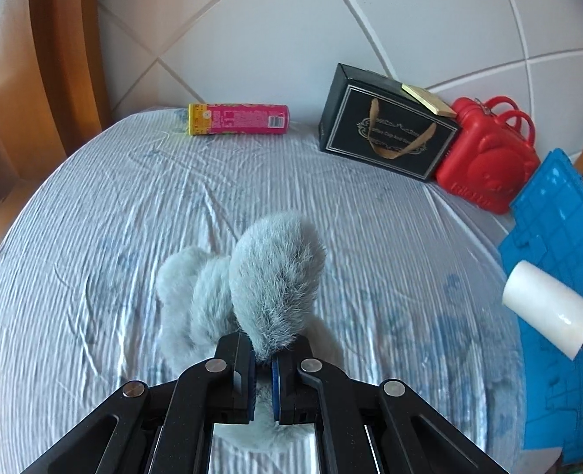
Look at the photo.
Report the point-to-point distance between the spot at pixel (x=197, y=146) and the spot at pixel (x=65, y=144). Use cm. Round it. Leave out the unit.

41

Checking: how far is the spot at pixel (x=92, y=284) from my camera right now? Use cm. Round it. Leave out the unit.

30

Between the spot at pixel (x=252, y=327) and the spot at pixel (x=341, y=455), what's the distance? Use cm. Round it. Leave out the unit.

5

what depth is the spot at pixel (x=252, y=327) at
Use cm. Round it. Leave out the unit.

8

